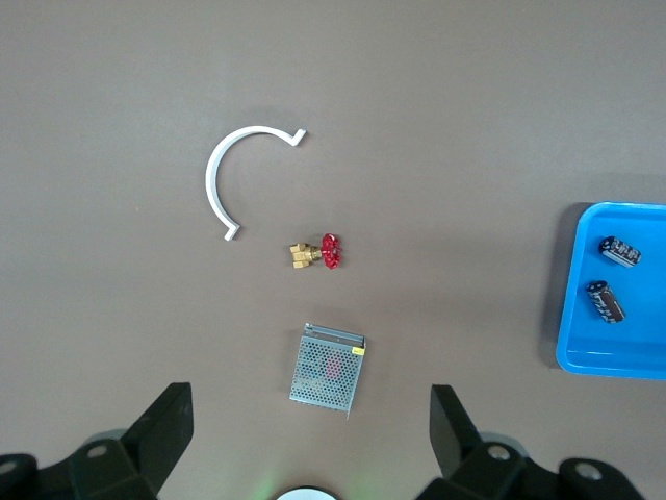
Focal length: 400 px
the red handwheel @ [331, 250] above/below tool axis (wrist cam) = Up by 31 millimetres
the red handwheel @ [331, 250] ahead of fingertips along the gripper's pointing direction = 425 millimetres
